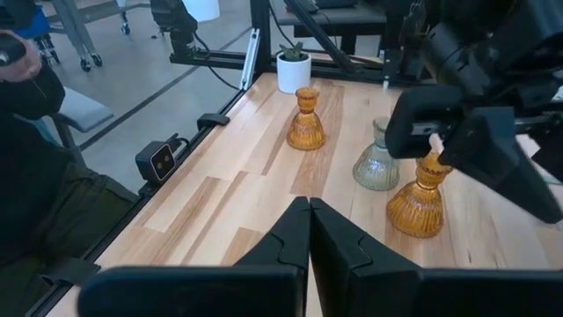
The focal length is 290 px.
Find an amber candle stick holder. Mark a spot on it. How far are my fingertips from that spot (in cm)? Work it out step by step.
Where the fingertips would meet: pixel (309, 209), depth ≈ 10.9 cm
Amber candle stick holder: pixel (305, 135), depth ≈ 47.3 cm
Forward = object depth - fingertip depth = 47.3 - 10.9 = 36.4 cm
Right of the fingertips ≈ 2.9 cm
Down from the fingertips ≈ -6.0 cm
Distance = √(forward² + right² + down²) = √(36.4² + 2.9² + (-6.0)²) = 37.0 cm
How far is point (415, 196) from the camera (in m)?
0.335
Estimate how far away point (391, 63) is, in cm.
68.1
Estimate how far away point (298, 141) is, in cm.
47.6
